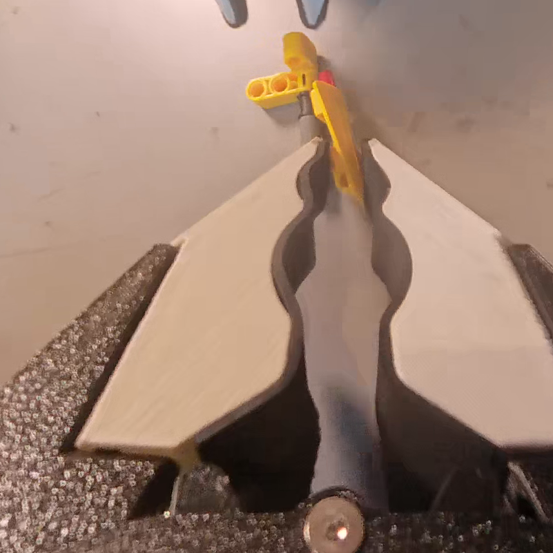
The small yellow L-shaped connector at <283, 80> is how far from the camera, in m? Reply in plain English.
The camera is separated from the small yellow L-shaped connector at <283, 80> by 0.158 metres.

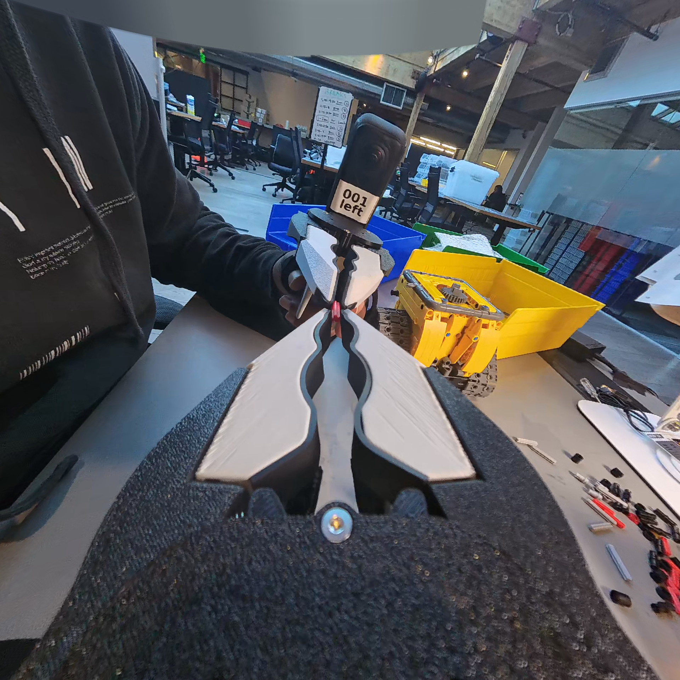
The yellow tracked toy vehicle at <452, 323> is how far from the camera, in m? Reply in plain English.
The camera is separated from the yellow tracked toy vehicle at <452, 323> by 0.279 metres.

